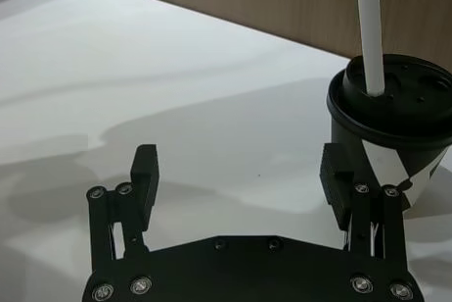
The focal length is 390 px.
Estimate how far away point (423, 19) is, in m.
0.401
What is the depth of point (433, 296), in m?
0.250
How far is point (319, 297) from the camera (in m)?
0.104
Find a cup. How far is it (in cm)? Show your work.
Pixel: (396, 133)
Edge pixels: (334, 77), (442, 157)
Apparent size = √((442 − 334)² + (157 − 77)²) = 134 px
True size ≈ 8.7 cm
Depth = focal length × true size / apparent size = 390 × 8.7 / 134 = 25.3 cm
